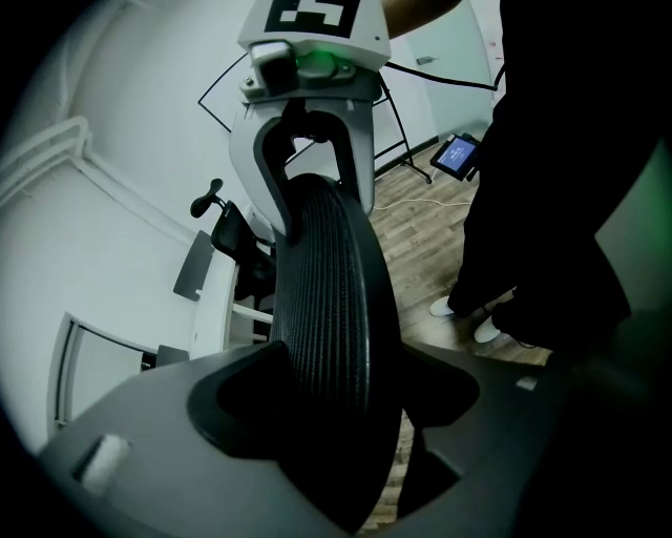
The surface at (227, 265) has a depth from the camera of 44 in.
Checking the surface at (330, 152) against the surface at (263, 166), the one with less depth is the surface at (263, 166).
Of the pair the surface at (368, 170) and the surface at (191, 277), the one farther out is the surface at (191, 277).
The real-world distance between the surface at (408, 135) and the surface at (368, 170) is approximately 86 in.
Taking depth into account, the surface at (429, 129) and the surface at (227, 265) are 105 in apart.
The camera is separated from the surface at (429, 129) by 56 in.
